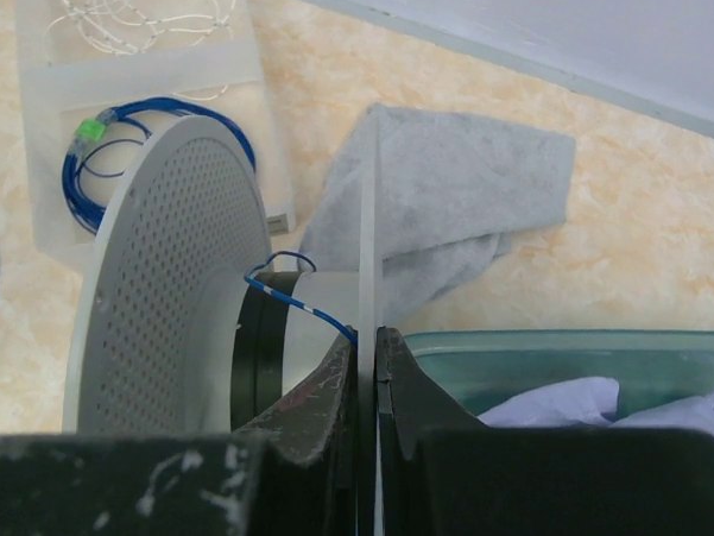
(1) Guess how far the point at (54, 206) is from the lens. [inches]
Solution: Roughly 16.0 inches.
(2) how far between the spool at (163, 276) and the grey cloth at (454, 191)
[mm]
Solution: Roughly 282 millimeters in a straight line.
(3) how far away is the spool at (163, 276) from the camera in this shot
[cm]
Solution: It's about 15.6 centimeters away.
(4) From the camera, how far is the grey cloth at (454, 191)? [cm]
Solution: The depth is 39.6 centimeters.
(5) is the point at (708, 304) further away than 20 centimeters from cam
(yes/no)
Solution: yes
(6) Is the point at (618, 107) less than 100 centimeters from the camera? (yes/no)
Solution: yes
